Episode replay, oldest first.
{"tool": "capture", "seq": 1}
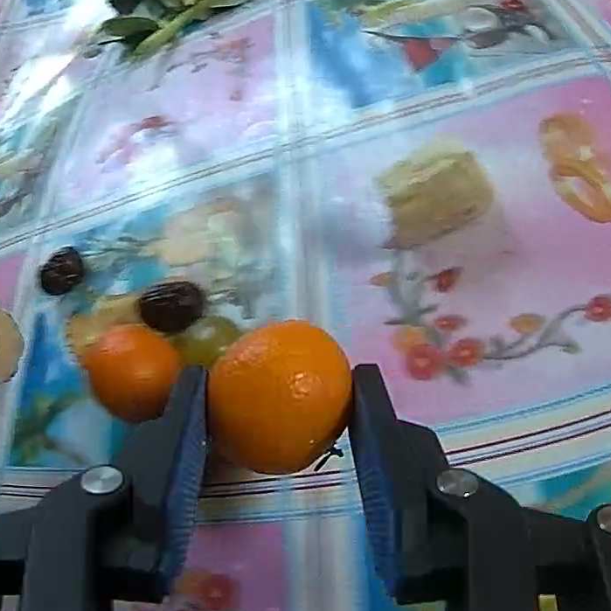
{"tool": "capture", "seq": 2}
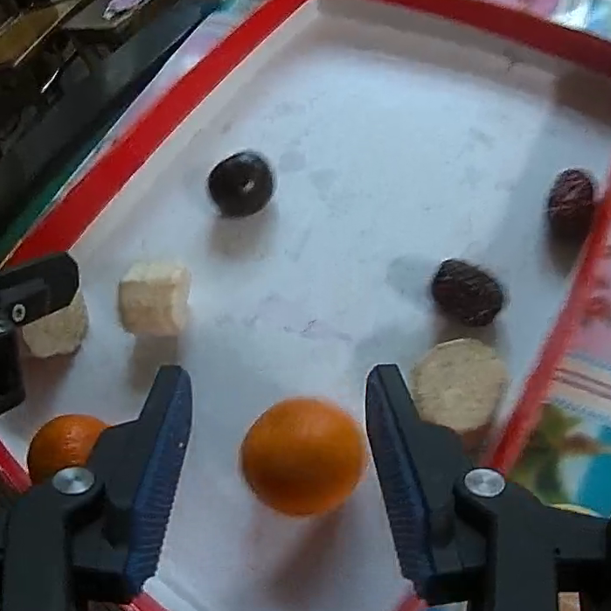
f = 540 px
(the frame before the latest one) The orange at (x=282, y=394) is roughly 3.0 centimetres across.
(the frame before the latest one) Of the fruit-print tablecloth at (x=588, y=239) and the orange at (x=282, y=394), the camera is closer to the orange.
